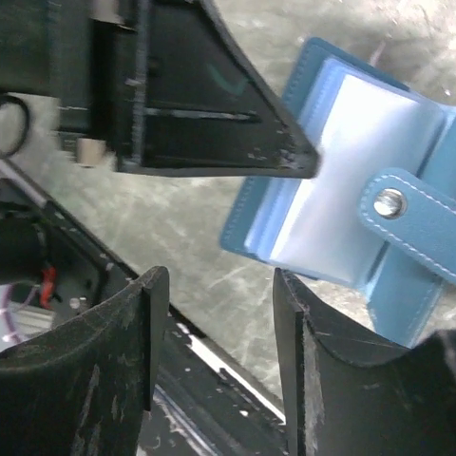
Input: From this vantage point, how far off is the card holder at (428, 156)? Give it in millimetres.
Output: 188mm
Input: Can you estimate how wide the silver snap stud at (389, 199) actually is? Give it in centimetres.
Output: 1.1cm
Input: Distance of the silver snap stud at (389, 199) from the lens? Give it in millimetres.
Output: 149mm
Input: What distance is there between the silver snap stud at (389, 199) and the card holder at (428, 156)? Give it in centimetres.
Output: 5.6cm
